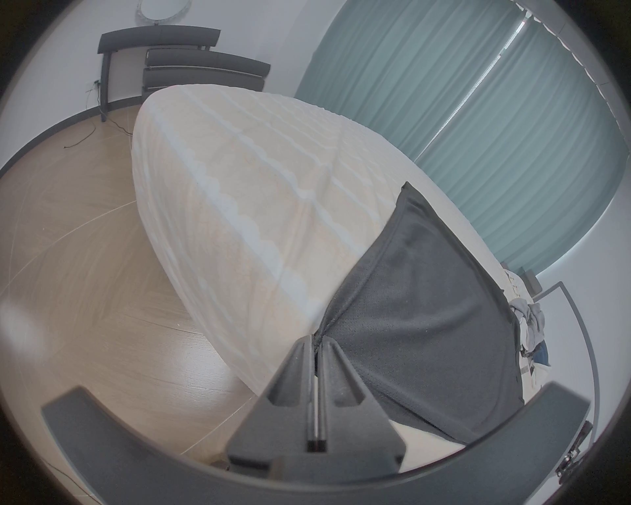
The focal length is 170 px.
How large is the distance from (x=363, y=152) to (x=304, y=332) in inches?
18.00

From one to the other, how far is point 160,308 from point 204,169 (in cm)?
44.9

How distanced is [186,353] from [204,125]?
1.613ft

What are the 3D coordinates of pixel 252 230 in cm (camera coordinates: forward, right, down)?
(12.3, -4.6, -1.6)

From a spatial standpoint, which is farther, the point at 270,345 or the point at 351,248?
the point at 351,248

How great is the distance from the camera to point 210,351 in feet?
1.203

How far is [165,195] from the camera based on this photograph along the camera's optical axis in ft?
0.486

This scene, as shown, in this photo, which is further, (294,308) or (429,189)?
(429,189)

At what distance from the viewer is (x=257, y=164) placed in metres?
0.165

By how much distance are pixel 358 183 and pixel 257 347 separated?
0.830 ft

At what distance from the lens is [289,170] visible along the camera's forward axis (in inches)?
7.14

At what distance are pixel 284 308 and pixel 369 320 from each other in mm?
65

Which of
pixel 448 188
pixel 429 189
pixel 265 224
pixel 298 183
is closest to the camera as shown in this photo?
pixel 265 224

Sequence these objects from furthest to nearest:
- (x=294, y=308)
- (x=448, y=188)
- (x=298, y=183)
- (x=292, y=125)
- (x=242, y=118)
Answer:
(x=448, y=188) → (x=292, y=125) → (x=242, y=118) → (x=298, y=183) → (x=294, y=308)

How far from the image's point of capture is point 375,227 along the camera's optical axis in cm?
19.8

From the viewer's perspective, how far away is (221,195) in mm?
128

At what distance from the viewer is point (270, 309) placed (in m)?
0.109

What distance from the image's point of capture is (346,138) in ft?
1.341

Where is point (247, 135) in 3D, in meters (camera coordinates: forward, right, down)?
(0.191, -0.090, -0.156)

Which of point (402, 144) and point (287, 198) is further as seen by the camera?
point (402, 144)

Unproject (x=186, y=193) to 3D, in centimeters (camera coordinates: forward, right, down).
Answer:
(12.8, -11.7, -5.4)

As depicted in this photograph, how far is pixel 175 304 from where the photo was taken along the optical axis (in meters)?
0.382

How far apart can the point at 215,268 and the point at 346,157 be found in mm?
297
